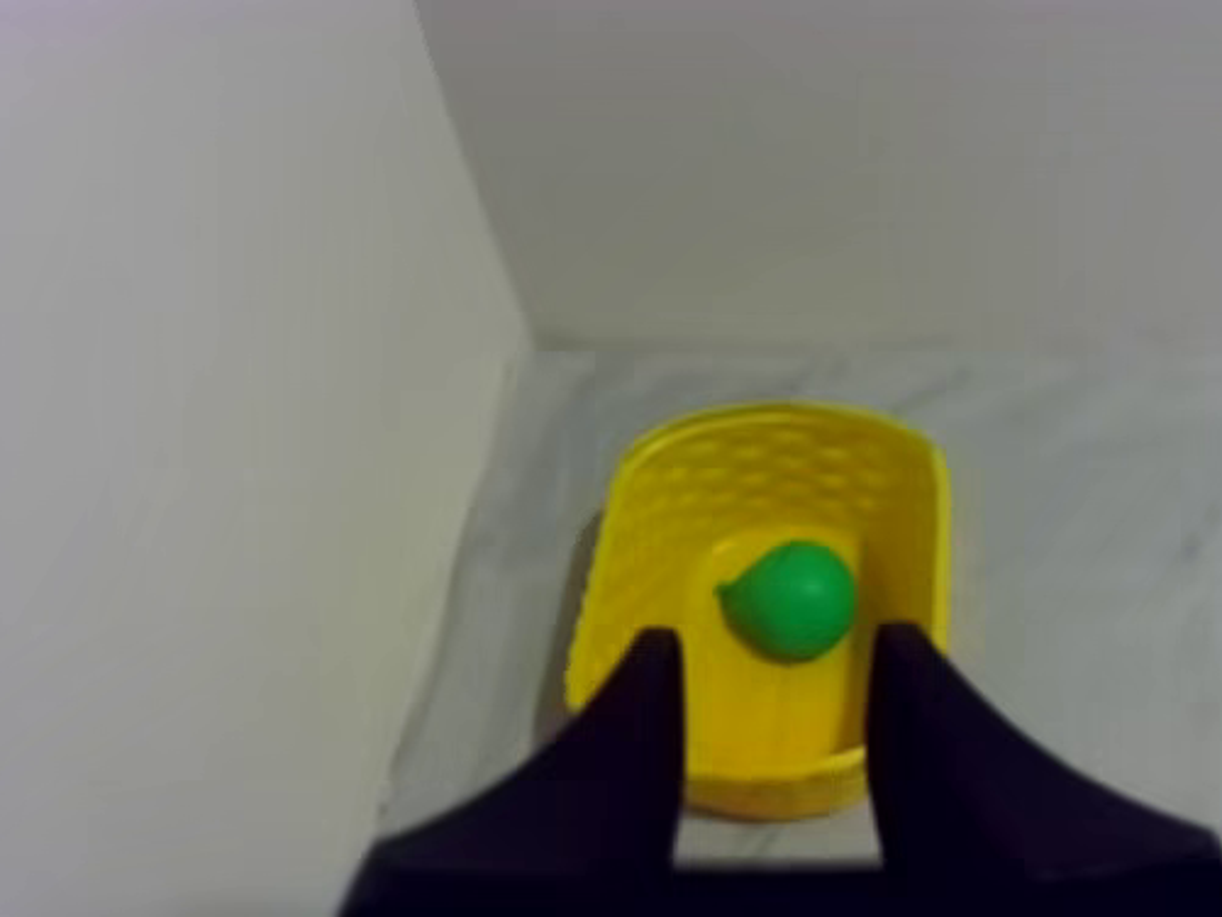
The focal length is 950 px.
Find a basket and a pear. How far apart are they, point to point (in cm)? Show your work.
Basket: at (762, 452), depth ≈ 59.7 cm
Pear: at (789, 598), depth ≈ 55.8 cm
Offset across the image ≈ 8.9 cm
Depth offset = 59.7 - 55.8 = 3.9 cm
Total distance = sqrt(offset across the image^2 + depth offset^2) = sqrt(8.9^2 + 3.9^2) = 9.7 cm
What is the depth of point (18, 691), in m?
0.277
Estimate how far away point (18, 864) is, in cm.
26.3
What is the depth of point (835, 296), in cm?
71.9
